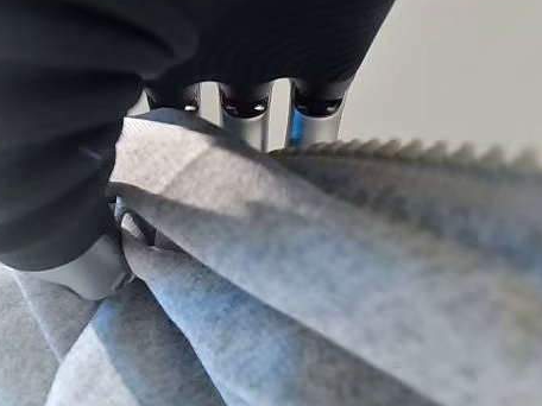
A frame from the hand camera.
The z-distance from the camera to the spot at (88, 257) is 0.10 m.
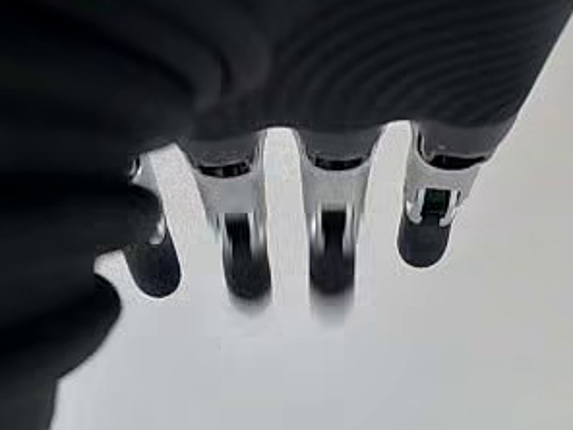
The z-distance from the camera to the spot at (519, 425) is 0.44 m.
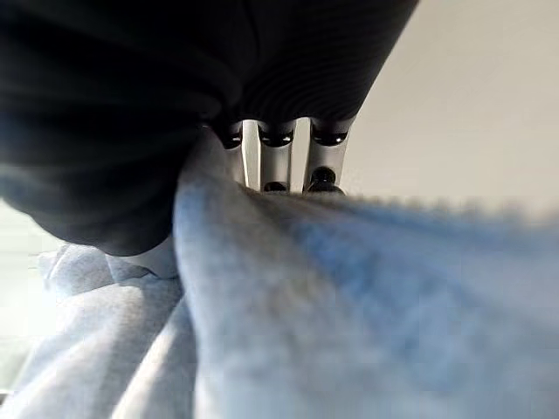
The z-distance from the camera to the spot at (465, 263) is 0.10 m.
